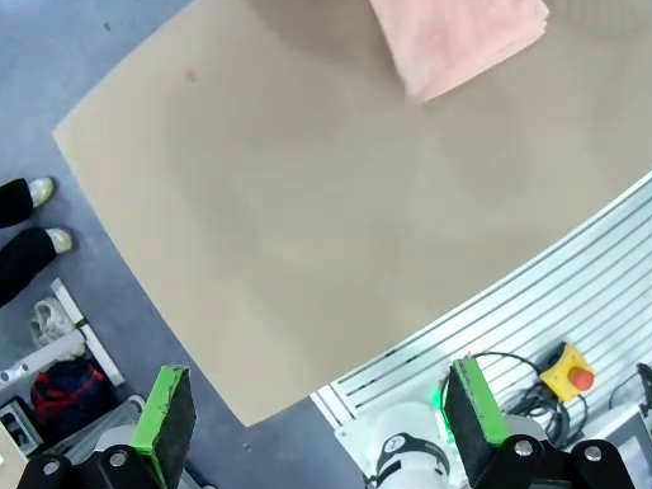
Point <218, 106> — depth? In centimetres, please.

63

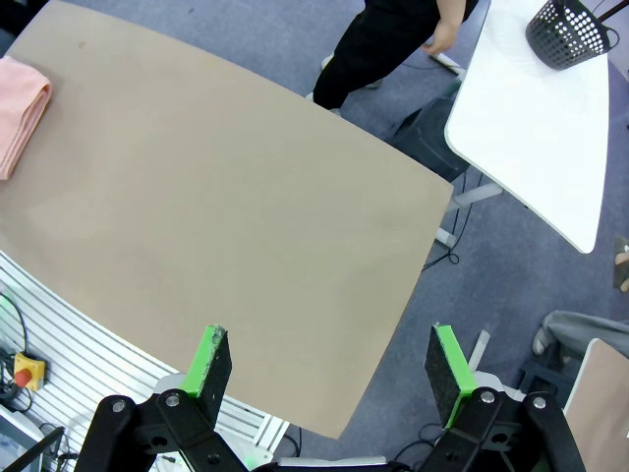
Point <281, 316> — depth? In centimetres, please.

66

